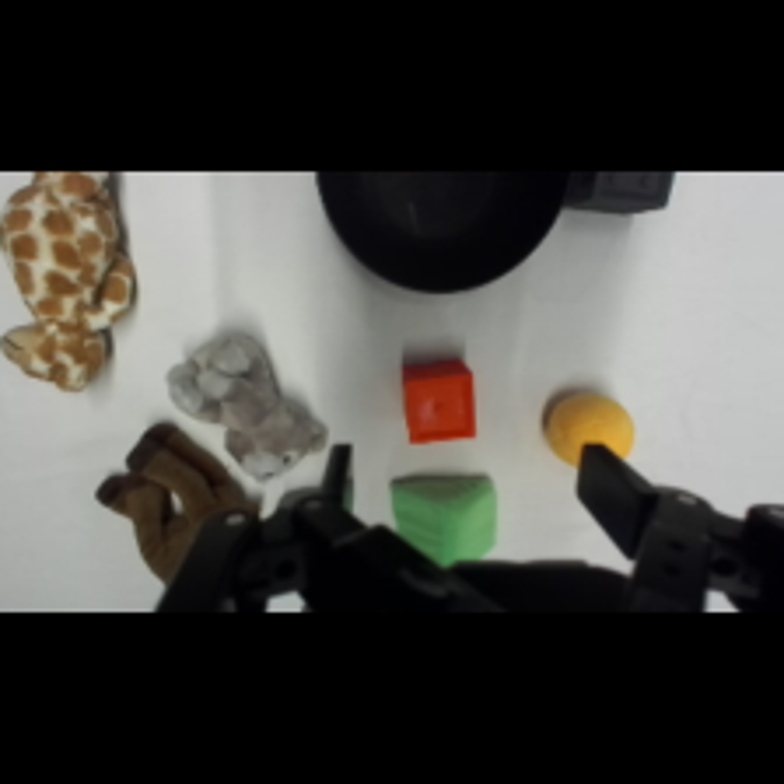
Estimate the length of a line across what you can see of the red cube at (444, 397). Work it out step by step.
Physical size ≈ 5.5 cm
Endpoints: (403, 402), (469, 395)
Size in the image = √((469 - 403)² + (402 - 395)²) = 66 px
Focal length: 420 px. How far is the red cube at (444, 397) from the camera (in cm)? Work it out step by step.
Distance = focal length · physical size / size in the image = 420 · 5.5 / 66 = 35.0 cm
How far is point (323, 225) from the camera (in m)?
0.36
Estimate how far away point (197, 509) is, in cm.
38.2
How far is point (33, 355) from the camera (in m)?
0.33
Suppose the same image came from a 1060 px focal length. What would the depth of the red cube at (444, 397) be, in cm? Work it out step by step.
Distance = focal length · physical size / size in the image = 1060 · 5.5 / 66 = 88.3 cm
